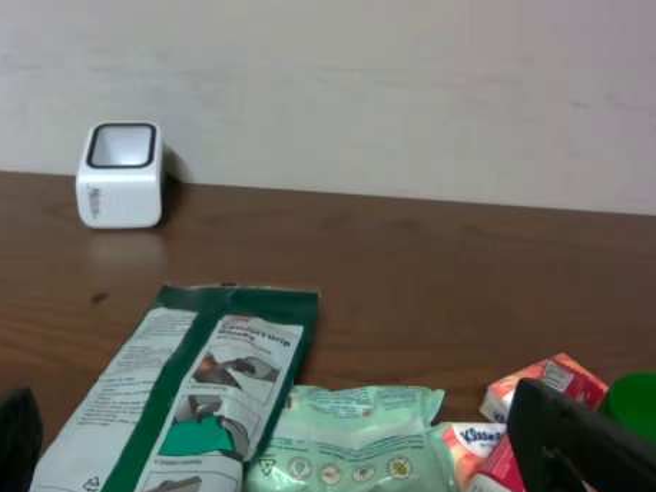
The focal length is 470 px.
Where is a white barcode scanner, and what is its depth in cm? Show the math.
Position in the image: (119, 173)
Edges: (78, 175), (162, 175)
Size in pixels = 162 − 78 = 84 px
Actual size ≈ 8.8 cm
Depth = focal length × actual size ÷ size in pixels = 470 × 8.8 ÷ 84 = 49.2 cm
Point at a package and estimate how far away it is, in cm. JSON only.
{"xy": [166, 429], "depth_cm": 25.7}
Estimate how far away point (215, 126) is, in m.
0.592
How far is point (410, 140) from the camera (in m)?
0.572
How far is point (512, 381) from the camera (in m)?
0.294
